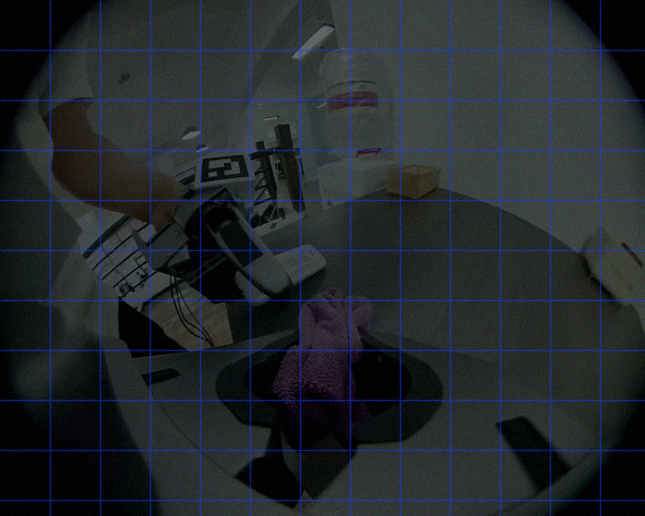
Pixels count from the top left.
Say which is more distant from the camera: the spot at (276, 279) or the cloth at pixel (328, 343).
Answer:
the spot at (276, 279)
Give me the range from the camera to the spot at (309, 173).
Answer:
415.6 cm
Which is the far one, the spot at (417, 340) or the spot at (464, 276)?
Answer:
the spot at (464, 276)
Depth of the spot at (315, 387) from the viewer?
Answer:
5.3 cm
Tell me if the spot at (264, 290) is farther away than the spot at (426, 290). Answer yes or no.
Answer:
no
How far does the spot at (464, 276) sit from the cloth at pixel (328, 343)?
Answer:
24.3 cm
